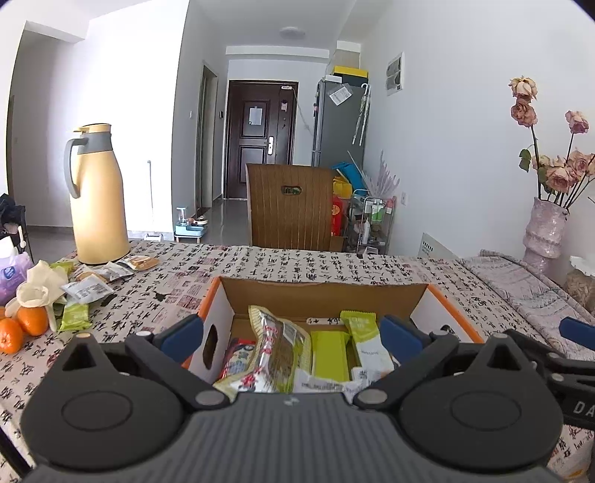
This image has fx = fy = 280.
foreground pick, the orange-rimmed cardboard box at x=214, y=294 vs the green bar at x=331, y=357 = the green bar
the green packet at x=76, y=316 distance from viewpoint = 31.5cm
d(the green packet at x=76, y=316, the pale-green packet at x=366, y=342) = 42.0cm
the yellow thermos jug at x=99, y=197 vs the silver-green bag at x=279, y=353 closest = the silver-green bag
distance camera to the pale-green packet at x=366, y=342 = 33.7cm
